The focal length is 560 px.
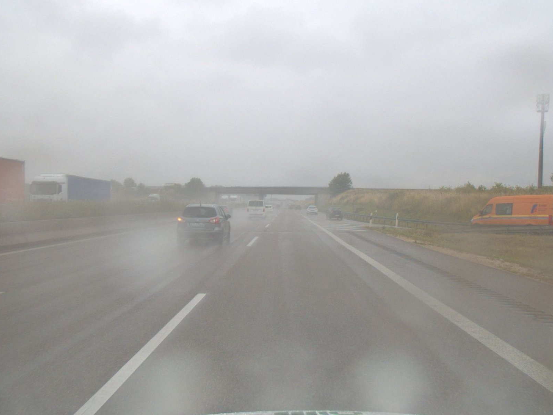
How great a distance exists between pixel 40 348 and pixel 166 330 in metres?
1.40

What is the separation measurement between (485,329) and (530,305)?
2323 millimetres

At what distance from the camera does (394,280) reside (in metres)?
11.6

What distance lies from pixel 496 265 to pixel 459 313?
24.5 feet

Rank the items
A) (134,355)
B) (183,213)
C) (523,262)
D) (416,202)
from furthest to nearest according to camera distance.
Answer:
(416,202) → (183,213) → (523,262) → (134,355)

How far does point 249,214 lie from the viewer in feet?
177

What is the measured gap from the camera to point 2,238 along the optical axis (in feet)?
63.6

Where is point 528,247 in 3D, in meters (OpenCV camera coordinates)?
(10.22, 1.53, 22.36)

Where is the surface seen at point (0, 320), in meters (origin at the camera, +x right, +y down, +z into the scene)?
(-3.63, 1.41, 7.43)

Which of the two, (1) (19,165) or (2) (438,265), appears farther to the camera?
(1) (19,165)

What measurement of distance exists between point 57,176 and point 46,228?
34008mm

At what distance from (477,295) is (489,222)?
100 ft

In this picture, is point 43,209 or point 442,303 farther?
point 43,209

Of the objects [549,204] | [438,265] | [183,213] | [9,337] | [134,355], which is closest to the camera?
[134,355]

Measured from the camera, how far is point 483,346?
20.1 feet

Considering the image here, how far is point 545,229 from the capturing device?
29.2m

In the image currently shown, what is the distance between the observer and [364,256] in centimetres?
1724

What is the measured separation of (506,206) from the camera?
122ft

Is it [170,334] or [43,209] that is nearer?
[170,334]

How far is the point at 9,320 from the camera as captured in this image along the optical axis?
730 centimetres

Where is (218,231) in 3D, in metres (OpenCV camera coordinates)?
(-1.95, 0.78, 18.86)

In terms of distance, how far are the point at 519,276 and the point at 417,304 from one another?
15.8 feet

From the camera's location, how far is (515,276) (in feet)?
40.3
